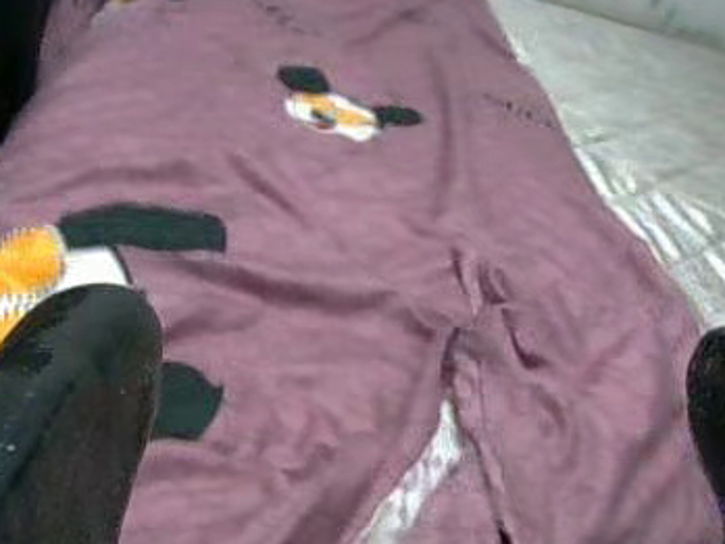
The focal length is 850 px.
Depth estimate for pixel <640, 332>, please. -> 46.1 cm
What distance separates pixel <361, 99> from the camera? -> 81.1 cm
Need depth of pixel <492, 397> from the camera. -> 38.0 cm
Please give distance of pixel <492, 397> from pixel <640, 332>. -> 12.6 cm
checking depth order, pixel <26, 474> or pixel <213, 538> nearer the camera? -> pixel <26, 474>
